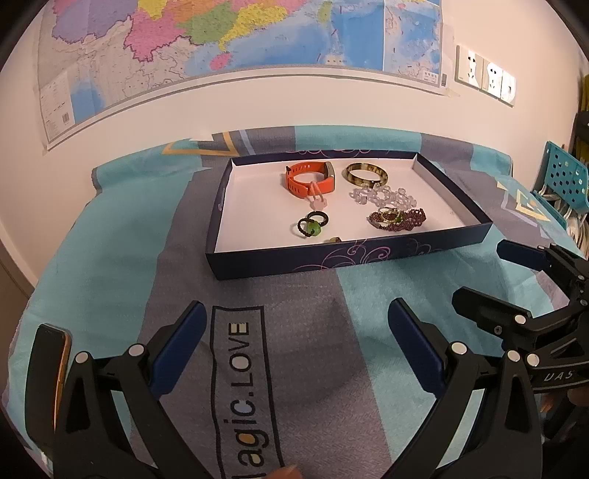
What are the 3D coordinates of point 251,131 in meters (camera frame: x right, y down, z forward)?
(-0.077, -0.180, 0.348)

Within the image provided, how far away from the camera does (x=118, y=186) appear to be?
1.103 feet

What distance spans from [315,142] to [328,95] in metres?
0.089

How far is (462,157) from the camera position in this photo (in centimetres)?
39.4

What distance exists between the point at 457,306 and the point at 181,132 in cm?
44.7

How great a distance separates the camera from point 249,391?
115 mm

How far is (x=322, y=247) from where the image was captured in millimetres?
168

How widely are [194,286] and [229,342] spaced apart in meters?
0.061

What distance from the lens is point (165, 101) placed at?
11.60 inches

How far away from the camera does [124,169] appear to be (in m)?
0.332

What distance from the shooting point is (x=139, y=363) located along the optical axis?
0.054 metres

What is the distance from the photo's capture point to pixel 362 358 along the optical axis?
0.131 meters

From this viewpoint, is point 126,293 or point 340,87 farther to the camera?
point 340,87

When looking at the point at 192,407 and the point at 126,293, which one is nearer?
the point at 192,407

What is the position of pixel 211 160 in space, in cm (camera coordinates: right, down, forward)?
(-15.0, -13.7, 36.5)

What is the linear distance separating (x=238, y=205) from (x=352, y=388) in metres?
0.216

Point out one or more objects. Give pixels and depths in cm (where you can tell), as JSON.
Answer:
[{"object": "dark phone", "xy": [55, 369]}, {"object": "purple bead bracelet", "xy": [401, 219]}, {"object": "clear bead bracelet", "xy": [383, 195]}, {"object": "orange watch", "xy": [311, 177]}, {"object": "teal perforated chair", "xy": [563, 177]}, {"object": "shallow dark blue box", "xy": [331, 260], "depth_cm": 18.0}]

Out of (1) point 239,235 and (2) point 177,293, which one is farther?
(1) point 239,235
